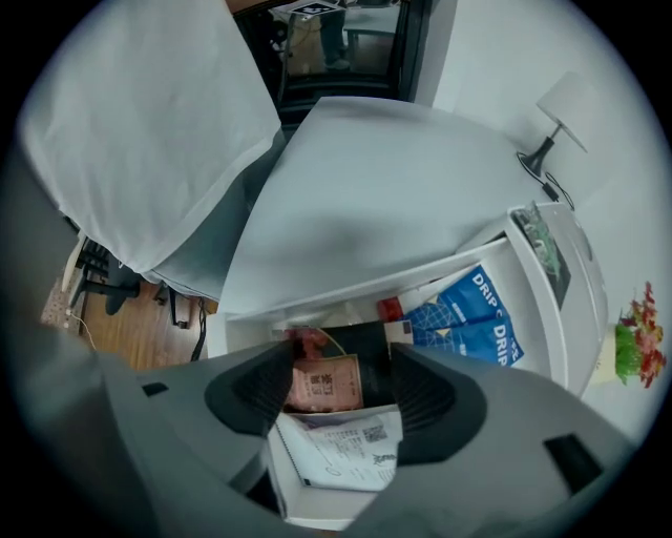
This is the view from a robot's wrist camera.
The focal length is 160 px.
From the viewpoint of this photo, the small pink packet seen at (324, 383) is 0.090 m away.
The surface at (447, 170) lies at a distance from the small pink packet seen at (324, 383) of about 0.342 m.
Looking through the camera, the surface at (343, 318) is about 0.109 m away.
